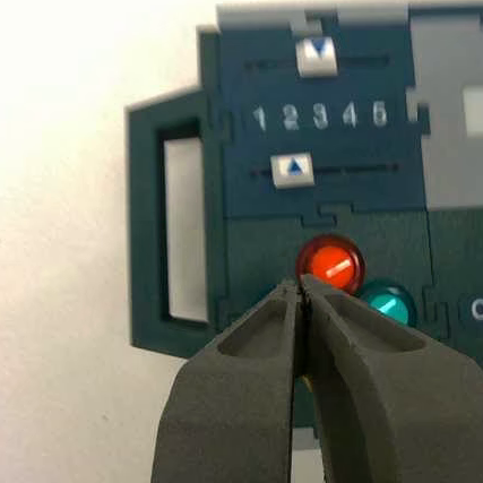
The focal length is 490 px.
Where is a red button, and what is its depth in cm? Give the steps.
Location: (330, 262)
Endpoints: (301, 249), (365, 272)
Span in pixels = sqrt((365 - 301)**2 + (272 - 249)**2) = 68 px
True span ~ 3.3 cm
Distance = focal length * true span / span in pixels = 490 * 3.3 / 68 = 23.8 cm
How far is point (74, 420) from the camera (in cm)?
31.3
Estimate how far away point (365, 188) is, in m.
0.245
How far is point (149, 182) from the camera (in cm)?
24.4
